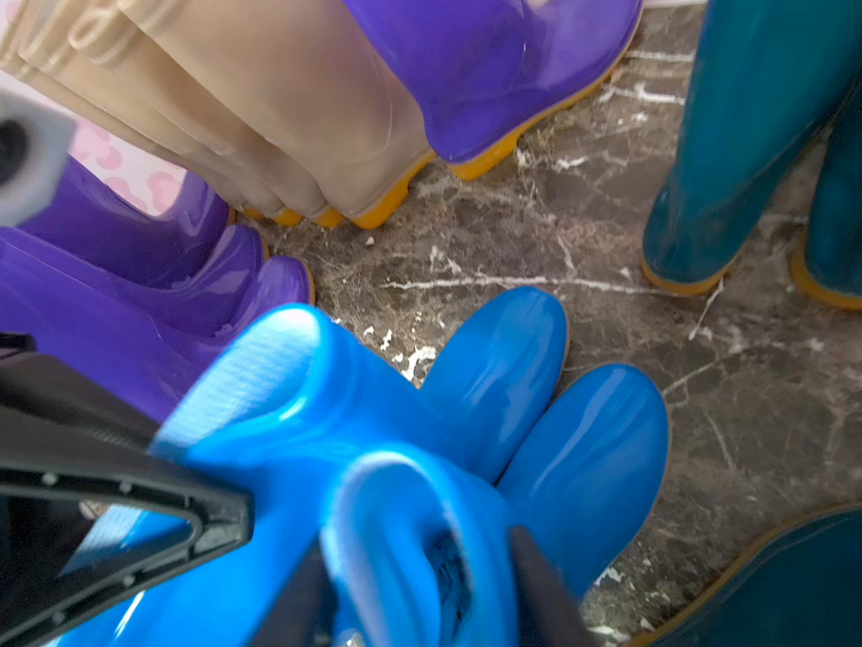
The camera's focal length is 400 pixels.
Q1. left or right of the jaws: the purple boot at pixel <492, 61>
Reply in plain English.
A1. The lateral correction needed for the purple boot at pixel <492, 61> is to the right.

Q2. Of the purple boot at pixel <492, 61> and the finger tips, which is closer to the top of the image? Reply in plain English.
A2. The purple boot at pixel <492, 61> is closer to the top edge than the finger tips.

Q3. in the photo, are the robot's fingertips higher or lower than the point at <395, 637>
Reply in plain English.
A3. In the photo, the robot's fingertips appear higher than the point at <395, 637>.

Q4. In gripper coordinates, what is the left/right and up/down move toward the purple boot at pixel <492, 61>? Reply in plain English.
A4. The sideways and vertical offset from the gripper's axis to the purple boot at pixel <492, 61> is 5.9 cm right and 11.4 cm up.

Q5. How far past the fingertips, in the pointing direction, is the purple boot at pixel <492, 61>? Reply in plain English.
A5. The approach depth from the fingertips to the purple boot at pixel <492, 61> is about 32.5 cm.

